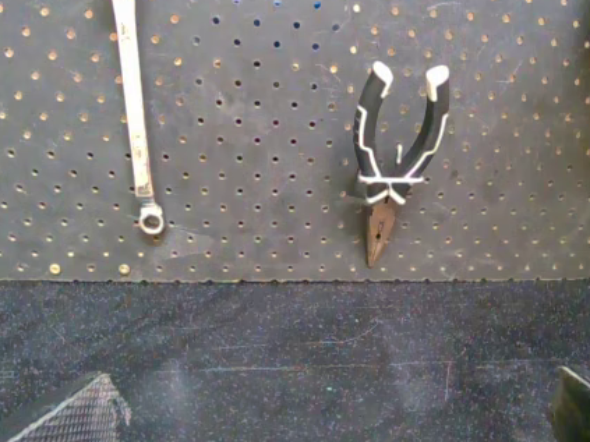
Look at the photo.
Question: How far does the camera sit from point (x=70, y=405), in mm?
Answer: 82

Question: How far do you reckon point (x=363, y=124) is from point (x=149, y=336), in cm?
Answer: 20.7

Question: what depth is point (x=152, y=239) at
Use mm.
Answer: 357

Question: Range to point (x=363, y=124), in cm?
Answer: 29.9

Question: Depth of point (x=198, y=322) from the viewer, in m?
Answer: 0.335

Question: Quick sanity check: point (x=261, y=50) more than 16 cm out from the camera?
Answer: Yes.

